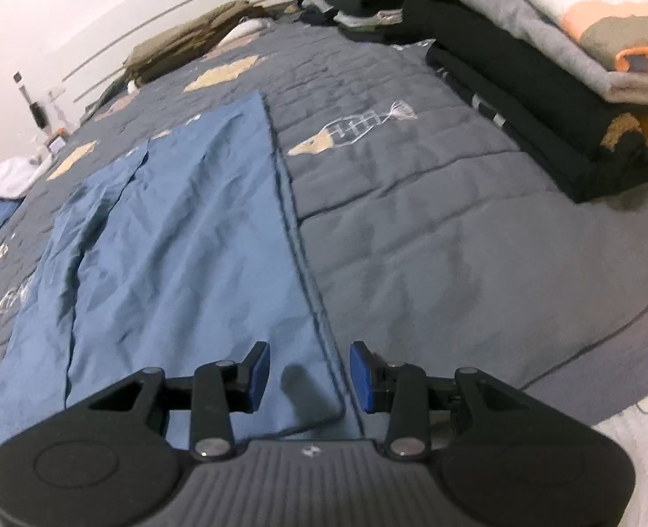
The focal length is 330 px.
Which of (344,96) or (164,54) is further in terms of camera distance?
(164,54)

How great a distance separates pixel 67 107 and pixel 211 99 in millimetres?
1619

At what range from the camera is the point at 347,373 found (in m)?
0.161

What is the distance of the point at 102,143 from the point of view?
72.1 centimetres

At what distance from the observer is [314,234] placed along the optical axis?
22.9cm

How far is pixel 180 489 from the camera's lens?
4.1 centimetres

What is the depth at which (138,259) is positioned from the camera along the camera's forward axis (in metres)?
0.264

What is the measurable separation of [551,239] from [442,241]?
0.070m

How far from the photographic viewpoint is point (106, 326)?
217 millimetres

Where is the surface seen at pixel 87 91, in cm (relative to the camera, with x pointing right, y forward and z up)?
(-130.1, 131.8, 97.2)

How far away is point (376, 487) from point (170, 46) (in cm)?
156.0

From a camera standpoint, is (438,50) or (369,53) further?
(369,53)

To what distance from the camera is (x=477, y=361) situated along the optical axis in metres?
0.146

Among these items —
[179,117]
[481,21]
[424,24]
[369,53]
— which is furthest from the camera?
[179,117]

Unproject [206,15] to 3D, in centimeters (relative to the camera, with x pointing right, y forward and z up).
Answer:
(-50.3, 109.9, 109.6)

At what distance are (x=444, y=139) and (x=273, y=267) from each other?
180mm

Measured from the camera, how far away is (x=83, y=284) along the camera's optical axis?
0.850ft

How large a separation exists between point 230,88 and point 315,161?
1.389 feet

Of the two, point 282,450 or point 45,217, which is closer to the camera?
point 282,450

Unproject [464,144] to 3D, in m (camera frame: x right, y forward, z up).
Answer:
(0.116, 0.245, 0.097)

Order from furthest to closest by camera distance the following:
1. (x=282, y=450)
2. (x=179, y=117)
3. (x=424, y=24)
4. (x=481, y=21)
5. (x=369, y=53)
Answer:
(x=179, y=117), (x=369, y=53), (x=424, y=24), (x=481, y=21), (x=282, y=450)

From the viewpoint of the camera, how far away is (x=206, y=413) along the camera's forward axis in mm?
64

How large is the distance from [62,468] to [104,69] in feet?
6.525
